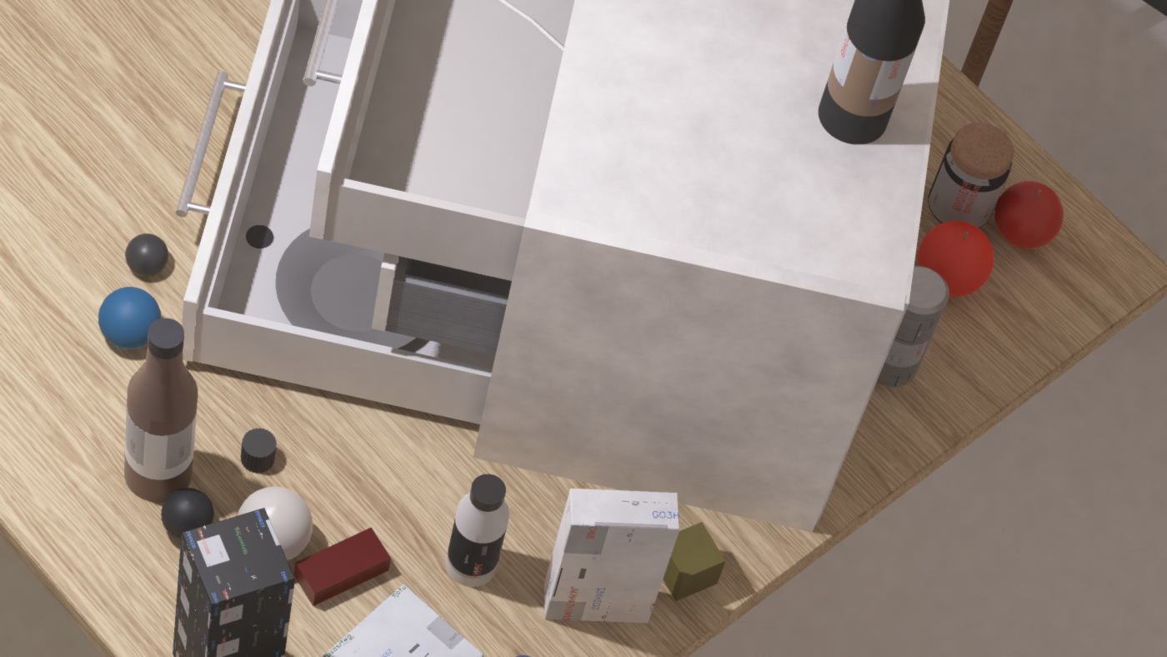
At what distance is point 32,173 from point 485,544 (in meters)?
0.594

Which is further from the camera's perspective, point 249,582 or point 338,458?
point 338,458

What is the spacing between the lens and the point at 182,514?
274.4 centimetres

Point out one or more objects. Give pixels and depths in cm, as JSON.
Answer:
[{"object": "bottle", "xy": [478, 532], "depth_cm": 271.5}, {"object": "box", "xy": [610, 555], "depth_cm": 269.2}]

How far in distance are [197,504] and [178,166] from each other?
39.6 cm

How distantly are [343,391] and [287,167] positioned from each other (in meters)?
0.253

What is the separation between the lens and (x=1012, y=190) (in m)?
3.053

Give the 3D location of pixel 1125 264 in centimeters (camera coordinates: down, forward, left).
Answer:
(-6.2, 309.0, -53.0)

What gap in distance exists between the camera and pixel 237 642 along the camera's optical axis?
258.4 cm

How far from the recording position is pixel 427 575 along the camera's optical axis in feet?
9.167

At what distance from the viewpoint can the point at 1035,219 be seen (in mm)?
3035

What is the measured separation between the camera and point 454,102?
108.74 inches

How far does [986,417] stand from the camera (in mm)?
2970

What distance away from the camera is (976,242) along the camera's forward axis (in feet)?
9.832

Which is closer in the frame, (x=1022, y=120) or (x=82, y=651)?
(x=82, y=651)

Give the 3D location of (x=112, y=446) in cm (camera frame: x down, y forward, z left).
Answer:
(10.5, 282.0, 42.0)

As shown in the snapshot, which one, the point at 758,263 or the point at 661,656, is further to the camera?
the point at 661,656

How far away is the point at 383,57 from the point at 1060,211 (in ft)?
2.308
